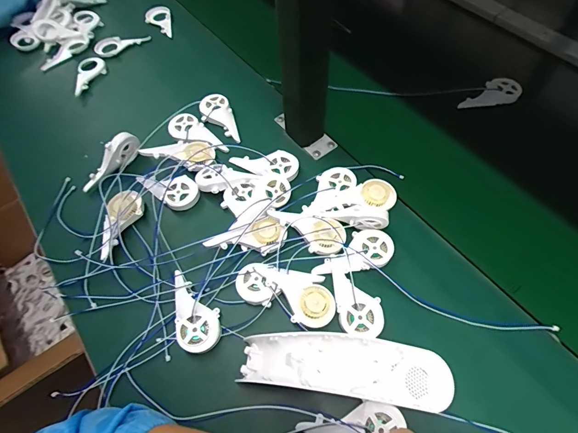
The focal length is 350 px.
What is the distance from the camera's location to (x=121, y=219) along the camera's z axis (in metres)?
0.43

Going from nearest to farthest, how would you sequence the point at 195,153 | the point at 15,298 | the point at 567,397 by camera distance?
the point at 567,397 → the point at 195,153 → the point at 15,298

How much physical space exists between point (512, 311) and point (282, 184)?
0.29 m

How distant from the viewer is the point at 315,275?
15.80 inches

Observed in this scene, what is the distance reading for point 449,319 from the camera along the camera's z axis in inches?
14.67

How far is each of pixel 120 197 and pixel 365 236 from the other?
308 millimetres

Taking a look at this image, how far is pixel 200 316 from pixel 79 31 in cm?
59.5

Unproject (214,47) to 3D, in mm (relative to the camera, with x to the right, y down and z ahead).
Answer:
(-158, -359, 752)

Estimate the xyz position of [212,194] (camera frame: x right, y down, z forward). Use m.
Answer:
(-0.098, -0.028, 0.454)

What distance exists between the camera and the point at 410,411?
1.044ft

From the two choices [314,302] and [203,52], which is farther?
[203,52]

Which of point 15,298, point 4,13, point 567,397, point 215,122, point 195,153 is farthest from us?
point 15,298

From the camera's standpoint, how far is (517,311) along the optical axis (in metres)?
0.37

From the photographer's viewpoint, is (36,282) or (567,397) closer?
(567,397)

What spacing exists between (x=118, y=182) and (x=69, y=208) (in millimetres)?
82

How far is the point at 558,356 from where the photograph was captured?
359mm

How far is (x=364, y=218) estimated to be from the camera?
39.9cm

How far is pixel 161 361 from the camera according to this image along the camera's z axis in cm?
36.4

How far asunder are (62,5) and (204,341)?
27.66 inches

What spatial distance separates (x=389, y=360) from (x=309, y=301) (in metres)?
0.10

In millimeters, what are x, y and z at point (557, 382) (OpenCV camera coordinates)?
(262, 163, 347)

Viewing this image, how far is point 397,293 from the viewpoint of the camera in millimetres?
387

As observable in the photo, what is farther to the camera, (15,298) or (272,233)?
(15,298)
